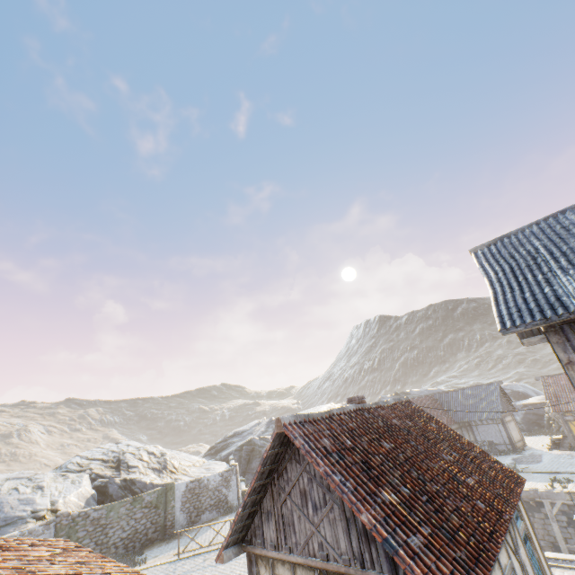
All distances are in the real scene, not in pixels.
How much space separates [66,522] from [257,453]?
2083cm

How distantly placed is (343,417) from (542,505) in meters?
17.3

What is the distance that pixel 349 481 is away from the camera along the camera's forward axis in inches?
233

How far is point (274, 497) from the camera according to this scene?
24.5 ft

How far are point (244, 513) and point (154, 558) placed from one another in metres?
15.0

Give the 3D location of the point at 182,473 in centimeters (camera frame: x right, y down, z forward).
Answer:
(-1042, 1846, 2861)

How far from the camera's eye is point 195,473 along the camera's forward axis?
29219 mm

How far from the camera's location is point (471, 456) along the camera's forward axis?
939 cm

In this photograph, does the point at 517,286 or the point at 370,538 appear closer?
the point at 370,538

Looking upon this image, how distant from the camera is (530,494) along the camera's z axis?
54.9 feet

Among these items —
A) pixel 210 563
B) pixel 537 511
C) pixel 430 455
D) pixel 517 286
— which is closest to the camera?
pixel 517 286

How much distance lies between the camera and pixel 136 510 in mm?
19156

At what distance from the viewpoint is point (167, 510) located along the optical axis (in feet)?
66.5

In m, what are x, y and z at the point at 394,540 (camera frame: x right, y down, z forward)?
(1.85, 4.36, 4.96)

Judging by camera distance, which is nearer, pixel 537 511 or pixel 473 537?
pixel 473 537

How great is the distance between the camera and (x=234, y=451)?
36438 millimetres

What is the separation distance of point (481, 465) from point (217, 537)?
17.2 meters

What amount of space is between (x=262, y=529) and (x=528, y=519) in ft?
25.0

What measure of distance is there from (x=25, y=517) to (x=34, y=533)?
1.60m

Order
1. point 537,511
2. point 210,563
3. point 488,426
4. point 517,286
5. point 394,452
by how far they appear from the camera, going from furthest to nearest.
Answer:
point 488,426 → point 537,511 → point 210,563 → point 394,452 → point 517,286

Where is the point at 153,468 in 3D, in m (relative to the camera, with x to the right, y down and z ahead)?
(-12.88, 17.37, 27.58)

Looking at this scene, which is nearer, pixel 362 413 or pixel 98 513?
pixel 362 413

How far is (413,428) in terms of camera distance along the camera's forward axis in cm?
973
